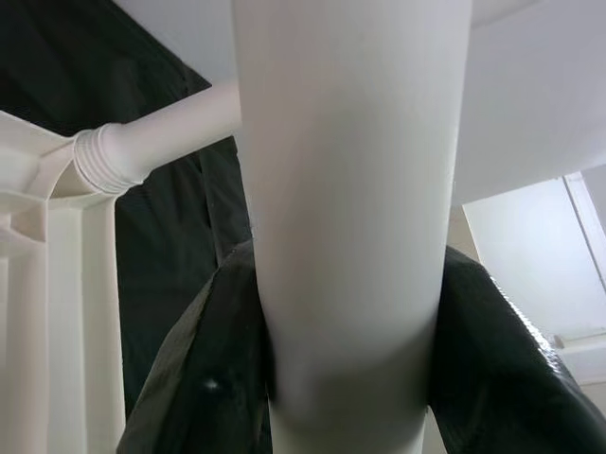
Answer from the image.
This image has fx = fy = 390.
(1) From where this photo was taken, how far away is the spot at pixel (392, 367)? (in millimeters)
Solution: 63
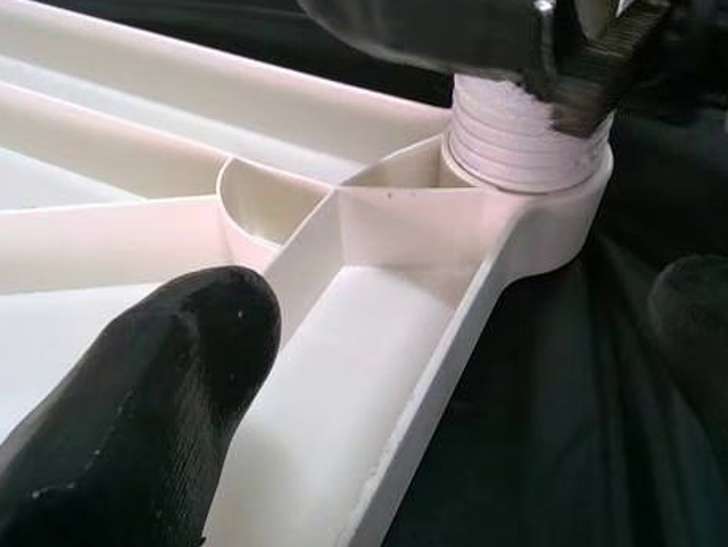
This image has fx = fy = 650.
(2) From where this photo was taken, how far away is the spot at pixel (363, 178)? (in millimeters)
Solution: 192
